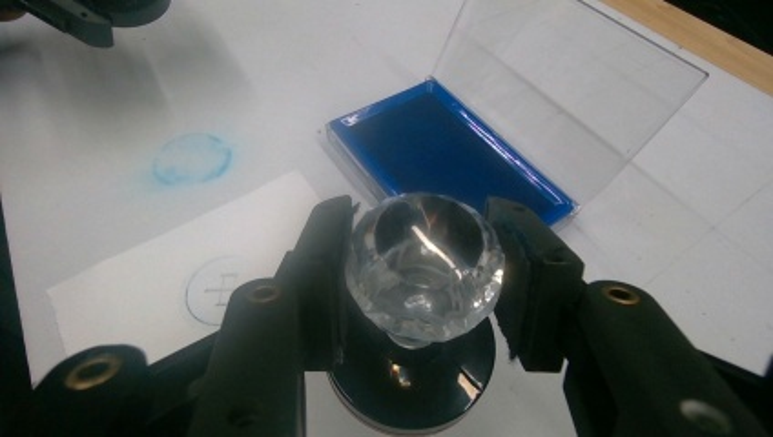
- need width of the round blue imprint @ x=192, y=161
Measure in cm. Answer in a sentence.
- Width-wise, the round blue imprint @ x=192, y=161 comes in at 4.8 centimetres.
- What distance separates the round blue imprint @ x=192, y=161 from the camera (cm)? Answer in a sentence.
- The depth of the round blue imprint @ x=192, y=161 is 25.3 centimetres.
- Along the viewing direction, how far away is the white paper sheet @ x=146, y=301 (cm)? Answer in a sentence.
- From the lens, the white paper sheet @ x=146, y=301 is about 20.0 centimetres away.
